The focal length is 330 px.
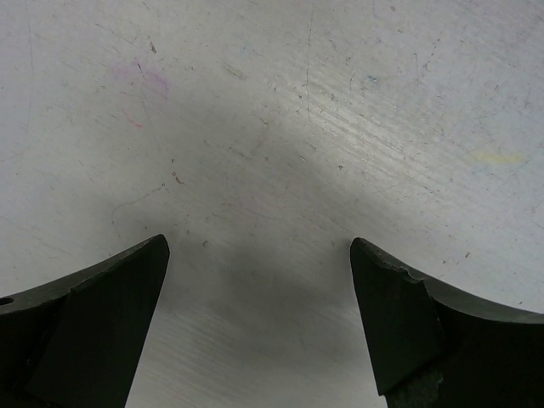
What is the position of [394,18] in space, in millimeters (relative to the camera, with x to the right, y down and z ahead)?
(50, -78, 135)

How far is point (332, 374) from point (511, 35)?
0.557ft

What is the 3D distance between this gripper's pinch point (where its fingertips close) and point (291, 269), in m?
0.021

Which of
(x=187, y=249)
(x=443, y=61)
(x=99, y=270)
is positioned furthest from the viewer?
(x=187, y=249)

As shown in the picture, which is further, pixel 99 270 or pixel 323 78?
pixel 323 78

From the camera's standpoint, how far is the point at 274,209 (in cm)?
15.3

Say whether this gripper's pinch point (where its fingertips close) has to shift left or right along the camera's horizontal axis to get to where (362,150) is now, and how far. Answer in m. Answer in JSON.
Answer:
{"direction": "right", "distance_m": 0.046}

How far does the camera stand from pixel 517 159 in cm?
14.1

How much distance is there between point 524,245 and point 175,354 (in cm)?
17.5

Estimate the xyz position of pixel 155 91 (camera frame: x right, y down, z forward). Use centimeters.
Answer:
(-5.2, -5.2, 14.7)

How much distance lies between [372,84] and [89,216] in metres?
0.144

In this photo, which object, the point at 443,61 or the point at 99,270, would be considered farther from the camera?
the point at 443,61

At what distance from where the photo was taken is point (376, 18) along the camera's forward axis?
0.135 meters

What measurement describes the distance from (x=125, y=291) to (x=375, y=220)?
4.16 inches

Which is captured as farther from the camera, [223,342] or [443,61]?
[223,342]

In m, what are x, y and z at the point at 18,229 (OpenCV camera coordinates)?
(-0.127, 0.010, 0.164)

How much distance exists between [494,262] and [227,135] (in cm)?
13.4

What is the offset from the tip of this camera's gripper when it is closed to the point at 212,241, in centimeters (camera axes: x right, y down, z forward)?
(-2.2, -0.1, 0.8)

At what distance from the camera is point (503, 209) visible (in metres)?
0.145

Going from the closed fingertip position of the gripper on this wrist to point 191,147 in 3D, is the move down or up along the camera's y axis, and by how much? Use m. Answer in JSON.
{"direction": "up", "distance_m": 0.044}

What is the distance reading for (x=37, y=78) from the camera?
5.90 inches

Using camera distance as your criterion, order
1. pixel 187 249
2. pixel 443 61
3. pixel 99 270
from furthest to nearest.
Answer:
pixel 187 249 → pixel 443 61 → pixel 99 270

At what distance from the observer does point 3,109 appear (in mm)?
154

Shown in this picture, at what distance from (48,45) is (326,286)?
167 millimetres

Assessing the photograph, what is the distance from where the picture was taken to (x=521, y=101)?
0.449ft

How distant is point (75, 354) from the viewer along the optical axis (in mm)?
80

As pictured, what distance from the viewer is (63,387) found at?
7.7 centimetres
